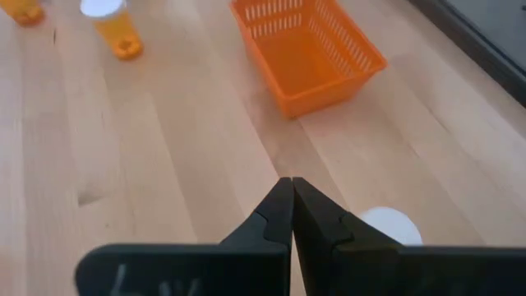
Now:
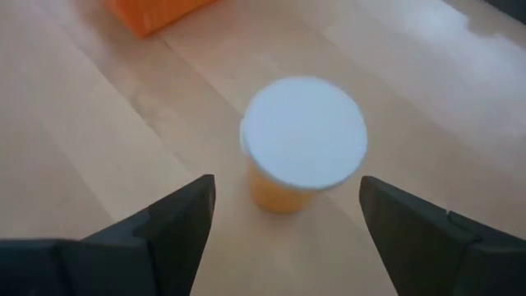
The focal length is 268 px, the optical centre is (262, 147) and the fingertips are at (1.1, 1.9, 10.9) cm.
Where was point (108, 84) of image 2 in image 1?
[261, 145]
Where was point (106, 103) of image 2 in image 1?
[258, 157]
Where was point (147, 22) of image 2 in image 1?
[294, 110]
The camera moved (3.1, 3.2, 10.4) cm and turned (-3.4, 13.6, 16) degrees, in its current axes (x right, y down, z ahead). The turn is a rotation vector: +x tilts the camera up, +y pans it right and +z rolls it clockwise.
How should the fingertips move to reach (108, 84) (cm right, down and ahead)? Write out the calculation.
Same point in image 1: (261, 145)
Lens distortion: small
Without the rotation = (261, 145) rotated by (3.4, -13.6, -16) degrees = (194, 138)
Parallax in x = 194 - 108 = 86 px
Pixels from centre = 194 - 262 = -68 px
Depth = (focal length · move right - pixels from centre · move ahead) / parallax = (268 · 3.1 - (-68) · 10.4) / 86 = (830.8 - (-707.2)) / 86 = 1538 / 86 = 17.9 cm
Right of the camera = (x - centre x) · depth / focal length = (108 - 262) · 17.9 / 268 = -10.3 cm
Down from the camera = (y - centre y) · depth / focal length = (84 - 147) · 17.9 / 268 = -4.2 cm
From the fingertips = (right, down, depth) - fingertips = (-10.3, -4.2, 17.9) - (1.1, 1.9, 10.9) = (-11.4, -6.1, 7.0) cm
Would the fingertips close on that exact spot? no
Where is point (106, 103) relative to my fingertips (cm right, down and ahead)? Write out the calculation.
Same point in image 1: (258, 157)
Lens distortion: small
Without the rotation = (258, 157) rotated by (3.4, -13.6, -16) degrees = (195, 151)
Parallax in x = 195 - 106 = 89 px
Pixels from centre = 195 - 262 = -67 px
Depth = (focal length · move right - pixels from centre · move ahead) / parallax = (268 · 3.1 - (-67) · 10.4) / 89 = (830.8 - (-696.8)) / 89 = 1527.6 / 89 = 17.2 cm
Right of the camera = (x - centre x) · depth / focal length = (106 - 262) · 17.2 / 268 = -10.0 cm
Down from the camera = (y - centre y) · depth / focal length = (103 - 147) · 17.2 / 268 = -2.8 cm
From the fingertips = (right, down, depth) - fingertips = (-10.0, -2.8, 17.2) - (1.1, 1.9, 10.9) = (-11.1, -4.7, 6.3) cm
Would the fingertips close on that exact spot? no
